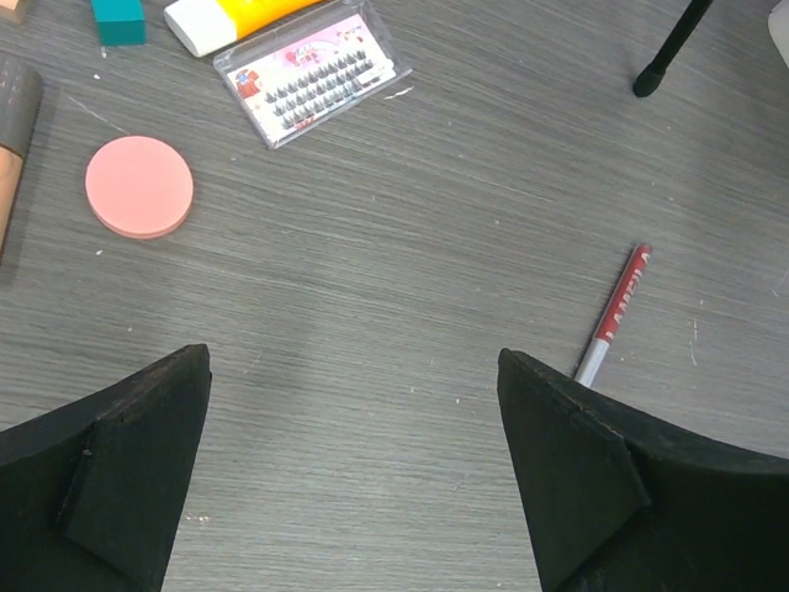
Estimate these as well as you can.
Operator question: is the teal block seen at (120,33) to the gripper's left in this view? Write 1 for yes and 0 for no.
1
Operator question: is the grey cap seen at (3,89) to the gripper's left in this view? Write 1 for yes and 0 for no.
1
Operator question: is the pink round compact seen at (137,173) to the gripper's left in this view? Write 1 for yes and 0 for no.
1
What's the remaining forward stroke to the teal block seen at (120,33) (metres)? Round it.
0.22m ahead.
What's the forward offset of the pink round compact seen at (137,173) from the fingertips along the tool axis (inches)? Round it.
Around 6in to go.
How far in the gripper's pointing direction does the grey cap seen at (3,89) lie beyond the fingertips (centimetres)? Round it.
Still 16cm.
